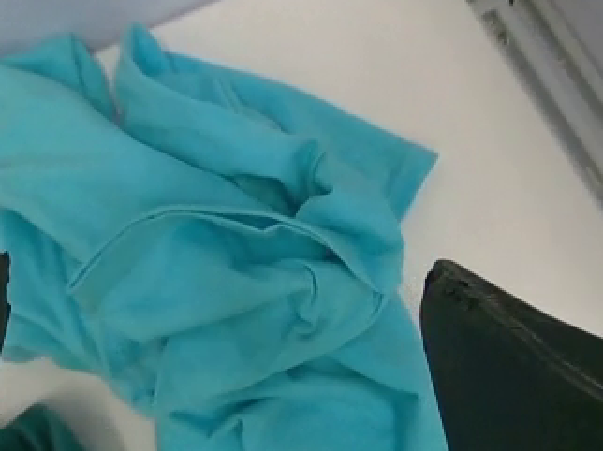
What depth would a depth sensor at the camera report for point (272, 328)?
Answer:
0.36 meters.
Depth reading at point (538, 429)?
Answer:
0.10 meters.
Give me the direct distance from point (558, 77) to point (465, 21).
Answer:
0.06 meters.
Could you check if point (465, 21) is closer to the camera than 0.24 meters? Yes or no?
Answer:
No.
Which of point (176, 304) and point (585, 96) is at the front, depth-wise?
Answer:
Point (176, 304).
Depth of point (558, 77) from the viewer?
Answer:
0.44 meters.
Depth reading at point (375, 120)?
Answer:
0.42 meters.
